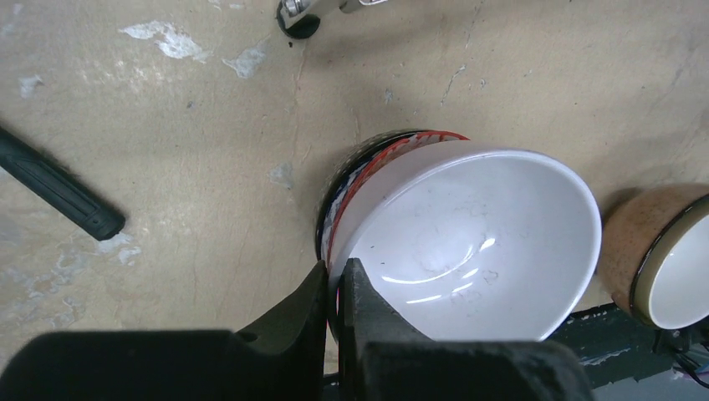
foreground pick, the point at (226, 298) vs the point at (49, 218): point at (49, 218)
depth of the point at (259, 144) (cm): 22
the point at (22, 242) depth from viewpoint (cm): 20
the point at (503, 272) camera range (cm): 17
